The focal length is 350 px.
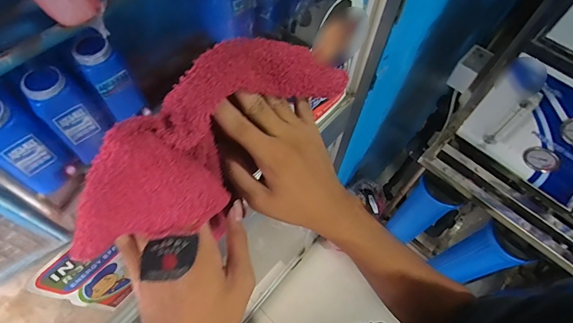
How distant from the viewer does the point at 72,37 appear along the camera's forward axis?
1097mm

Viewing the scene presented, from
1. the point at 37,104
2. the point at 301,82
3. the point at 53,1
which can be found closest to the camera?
the point at 301,82

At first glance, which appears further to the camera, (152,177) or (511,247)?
(511,247)

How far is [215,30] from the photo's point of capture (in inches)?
62.55

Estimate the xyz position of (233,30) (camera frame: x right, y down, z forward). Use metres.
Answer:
(-0.245, -0.601, 1.598)

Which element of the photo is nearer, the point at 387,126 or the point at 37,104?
the point at 37,104

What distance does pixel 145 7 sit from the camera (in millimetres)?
1367

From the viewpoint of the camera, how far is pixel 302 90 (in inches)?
11.02

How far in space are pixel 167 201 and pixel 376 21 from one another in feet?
1.117

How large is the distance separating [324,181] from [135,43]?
1.444m

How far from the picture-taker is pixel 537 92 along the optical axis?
682 millimetres

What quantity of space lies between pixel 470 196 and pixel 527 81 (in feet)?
0.930

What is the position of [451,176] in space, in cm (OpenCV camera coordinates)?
(39.7, 3.6, 84.0)

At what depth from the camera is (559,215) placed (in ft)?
2.658

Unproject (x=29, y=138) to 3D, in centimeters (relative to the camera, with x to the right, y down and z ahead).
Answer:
(-84.3, -7.6, 112.7)

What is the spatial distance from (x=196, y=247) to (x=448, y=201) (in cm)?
78.5

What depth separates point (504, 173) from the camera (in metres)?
0.848

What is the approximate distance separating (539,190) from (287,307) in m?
0.904

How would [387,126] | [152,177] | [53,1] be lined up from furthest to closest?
[387,126] > [53,1] > [152,177]

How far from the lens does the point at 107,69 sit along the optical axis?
1.209m

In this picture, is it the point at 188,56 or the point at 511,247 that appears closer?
the point at 511,247

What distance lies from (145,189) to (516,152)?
32.72 inches

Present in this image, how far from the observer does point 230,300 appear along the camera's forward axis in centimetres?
25.2
